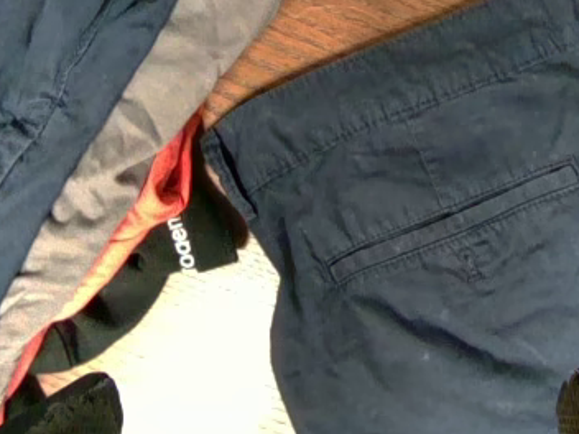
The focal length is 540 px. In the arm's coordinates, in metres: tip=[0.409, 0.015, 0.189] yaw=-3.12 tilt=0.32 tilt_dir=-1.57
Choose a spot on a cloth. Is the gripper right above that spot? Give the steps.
Cloth: pixel (546, 191)
Going straight down, the gripper lands at: (337, 224)
Error right in the image ≈ 0.113 m
Error up in the image ≈ 0.020 m
Image right, in the arm's axes = (cos(yaw), sin(yaw)) = (cos(-3.12), sin(-3.12)) = (-1.000, -0.022)
Image up, in the arm's axes = (-sin(yaw), cos(yaw)) = (0.022, -1.000)
Move = error right · image right + error up · image up = 0.113 · (-1.000, -0.022) + 0.020 · (0.022, -1.000) = (-0.113, -0.022) m
Goal = tip + move = (0.409, 0.015) + (-0.113, -0.022) = (0.296, -0.007) m
Distance to move = √((-0.113)² + (-0.022)²) = 0.115 m
Lined up (within 0.02 m)? 0.115 ≥ 0.02, so no
